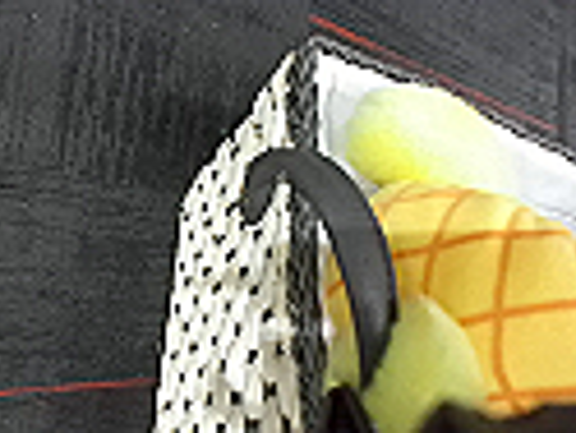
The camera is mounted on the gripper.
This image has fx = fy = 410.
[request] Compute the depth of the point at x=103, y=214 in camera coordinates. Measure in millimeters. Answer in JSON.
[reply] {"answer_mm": 394}
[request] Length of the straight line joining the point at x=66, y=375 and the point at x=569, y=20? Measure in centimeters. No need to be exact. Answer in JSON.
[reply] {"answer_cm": 115}
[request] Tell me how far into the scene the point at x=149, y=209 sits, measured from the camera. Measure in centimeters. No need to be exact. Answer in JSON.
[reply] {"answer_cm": 42}
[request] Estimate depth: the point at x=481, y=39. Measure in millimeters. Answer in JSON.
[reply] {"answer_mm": 734}
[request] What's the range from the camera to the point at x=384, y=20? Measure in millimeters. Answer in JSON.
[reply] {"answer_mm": 606}
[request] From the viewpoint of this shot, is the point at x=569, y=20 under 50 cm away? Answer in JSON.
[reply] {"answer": false}
